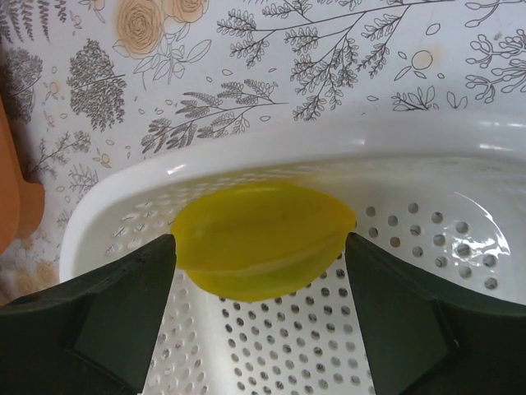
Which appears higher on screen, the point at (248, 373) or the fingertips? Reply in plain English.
In the 2D image, the fingertips appear higher than the point at (248, 373).
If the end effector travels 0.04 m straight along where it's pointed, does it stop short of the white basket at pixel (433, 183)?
no
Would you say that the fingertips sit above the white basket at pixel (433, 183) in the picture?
No.
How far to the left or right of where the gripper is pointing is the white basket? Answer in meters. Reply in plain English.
0.085 m to the right, more or less.
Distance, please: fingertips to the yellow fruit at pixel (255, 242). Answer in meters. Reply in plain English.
It's 0.004 m.
